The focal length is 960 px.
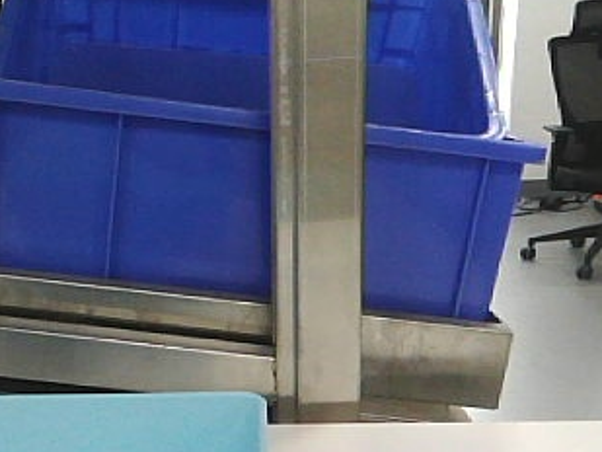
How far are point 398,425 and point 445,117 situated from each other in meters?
0.311

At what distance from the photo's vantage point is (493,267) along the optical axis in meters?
0.757

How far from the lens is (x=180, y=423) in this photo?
484mm

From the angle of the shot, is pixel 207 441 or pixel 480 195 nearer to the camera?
pixel 207 441

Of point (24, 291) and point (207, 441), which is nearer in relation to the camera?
point (207, 441)

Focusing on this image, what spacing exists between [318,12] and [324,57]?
2.9 cm

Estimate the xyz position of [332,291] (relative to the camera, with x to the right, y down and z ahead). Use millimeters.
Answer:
(22, 47, 691)

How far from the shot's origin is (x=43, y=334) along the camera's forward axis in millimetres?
701

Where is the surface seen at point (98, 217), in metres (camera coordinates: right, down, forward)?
(-0.157, -0.007, 0.741)

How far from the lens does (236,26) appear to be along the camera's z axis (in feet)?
3.143

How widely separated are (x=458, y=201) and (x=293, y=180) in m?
0.140

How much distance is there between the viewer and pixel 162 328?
73.2cm

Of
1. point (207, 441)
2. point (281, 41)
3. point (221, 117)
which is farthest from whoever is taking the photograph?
point (221, 117)

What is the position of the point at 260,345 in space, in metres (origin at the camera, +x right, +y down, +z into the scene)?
(-0.031, 0.091, 0.730)

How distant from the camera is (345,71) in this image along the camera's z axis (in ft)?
2.138

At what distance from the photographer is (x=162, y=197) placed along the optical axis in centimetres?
73.9

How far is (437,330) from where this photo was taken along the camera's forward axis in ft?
2.385

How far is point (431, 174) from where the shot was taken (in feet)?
2.423

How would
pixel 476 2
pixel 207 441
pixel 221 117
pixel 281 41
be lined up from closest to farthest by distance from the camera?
1. pixel 207 441
2. pixel 281 41
3. pixel 221 117
4. pixel 476 2

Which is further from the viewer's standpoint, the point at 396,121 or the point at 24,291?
the point at 396,121

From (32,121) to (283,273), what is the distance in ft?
0.744

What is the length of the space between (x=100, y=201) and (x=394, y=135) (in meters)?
0.228

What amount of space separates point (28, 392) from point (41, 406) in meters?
0.253
